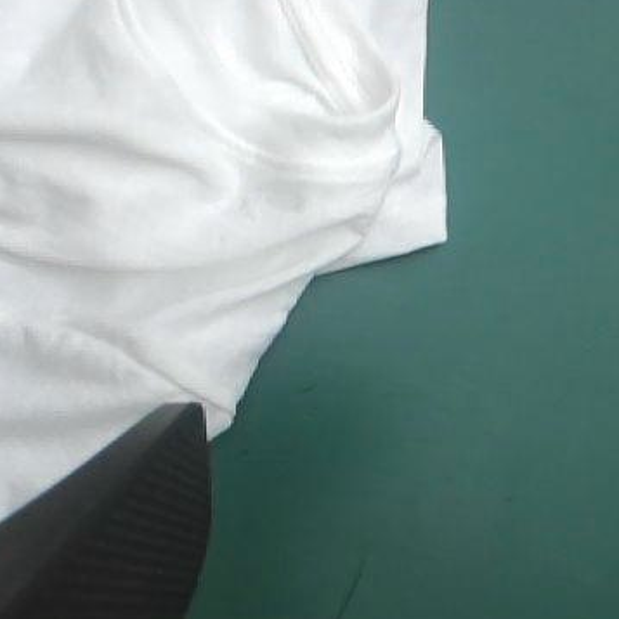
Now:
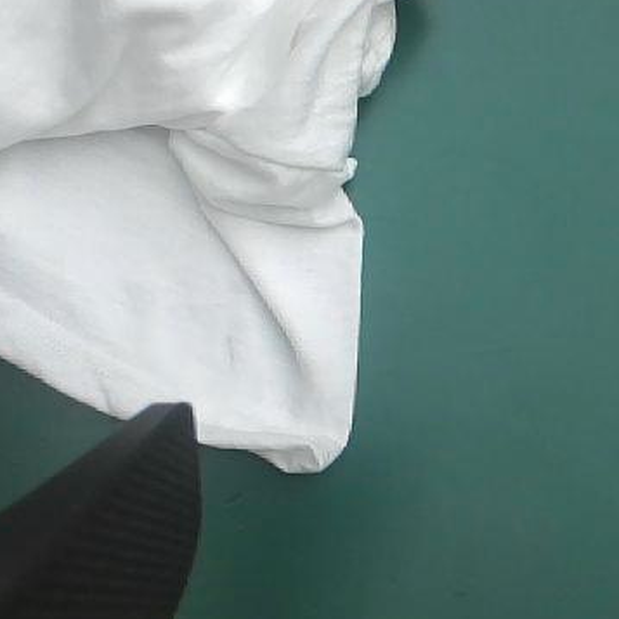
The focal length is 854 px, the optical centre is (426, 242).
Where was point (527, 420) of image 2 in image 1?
[586, 349]
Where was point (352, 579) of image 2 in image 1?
[412, 480]
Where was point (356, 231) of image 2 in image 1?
[438, 154]
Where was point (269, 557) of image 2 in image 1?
[336, 452]
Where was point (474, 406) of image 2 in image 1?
[536, 331]
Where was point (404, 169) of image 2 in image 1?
[488, 98]
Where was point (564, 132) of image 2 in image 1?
out of view
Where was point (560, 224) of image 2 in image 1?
out of view
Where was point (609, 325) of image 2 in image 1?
out of view
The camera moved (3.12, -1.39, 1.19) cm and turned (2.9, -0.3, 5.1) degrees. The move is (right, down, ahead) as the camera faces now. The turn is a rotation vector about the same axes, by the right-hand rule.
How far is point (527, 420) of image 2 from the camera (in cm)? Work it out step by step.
In image 1: (586, 349)
Lens distortion: small
Without the rotation = (586, 349) rotated by (-2.9, 0.3, -5.1) degrees = (603, 378)
Disparity in x = 603 - 527 = 76 px
Pixels from centre = 603 - 426 = 177 px
Depth = (focal length * move right - pixels from centre * move ahead) / disparity = (854 * 3.12 - 177 * 1.19) / 76 = (2664.48 - 210.63) / 76 = 2453.85 / 76 = 32.3 cm
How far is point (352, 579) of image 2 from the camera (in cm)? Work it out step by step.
In image 1: (412, 480)
Lens distortion: small
Without the rotation = (412, 480) rotated by (-2.9, 0.3, -5.1) degrees = (440, 527)
Disparity in x = 440 - 352 = 88 px
Pixels from centre = 440 - 426 = 14 px
Depth = (focal length * move right - pixels from centre * move ahead) / disparity = (854 * 3.12 - 14 * 1.19) / 88 = (2664.48 - 16.66) / 88 = 2647.82 / 88 = 30.1 cm
